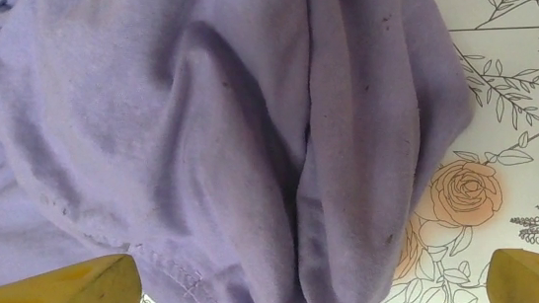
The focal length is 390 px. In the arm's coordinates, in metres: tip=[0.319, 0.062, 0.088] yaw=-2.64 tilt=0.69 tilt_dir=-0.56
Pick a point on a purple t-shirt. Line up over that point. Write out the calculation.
Purple t-shirt: at (230, 106)
Spot straight below the gripper: (351, 247)
Offset right in the picture ~ -0.044 m
Offset up in the picture ~ 0.049 m
Picture right, in the arm's axes = (cos(yaw), sin(yaw)) = (cos(-2.64), sin(-2.64)) = (-0.877, -0.481)
Picture up, in the arm's axes = (-sin(yaw), cos(yaw)) = (0.481, -0.877)
Move = offset right * picture right + offset up * picture up = -0.044 * (-0.877, -0.481) + 0.049 * (0.481, -0.877) = (0.062, -0.022) m
Goal = tip + move = (0.319, 0.062) + (0.062, -0.022) = (0.381, 0.040) m
Length of the move = sqrt(0.062**2 + (-0.022)**2) = 0.066 m
Already lined up (within 0.02 m)? 0.066 >= 0.02, so no
